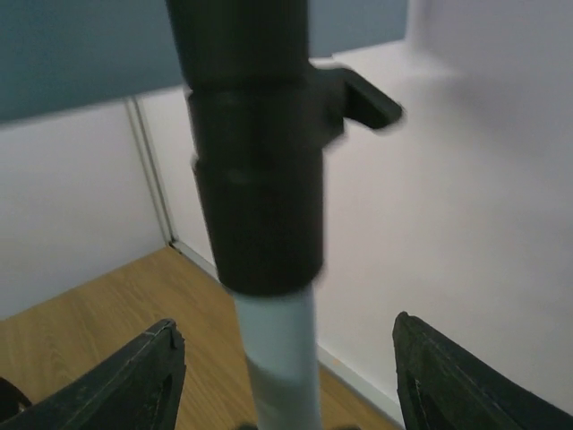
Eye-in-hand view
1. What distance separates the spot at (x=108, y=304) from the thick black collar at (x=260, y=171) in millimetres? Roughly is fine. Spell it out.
Seven hundred thirty millimetres.
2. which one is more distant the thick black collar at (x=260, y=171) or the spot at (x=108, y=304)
The spot at (x=108, y=304).
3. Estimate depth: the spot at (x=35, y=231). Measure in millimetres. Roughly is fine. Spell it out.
Six hundred ninety-nine millimetres.
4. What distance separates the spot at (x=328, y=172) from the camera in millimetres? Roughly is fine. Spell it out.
Three hundred ninety-nine millimetres.
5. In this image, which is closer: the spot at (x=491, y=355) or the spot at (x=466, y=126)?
The spot at (x=466, y=126).
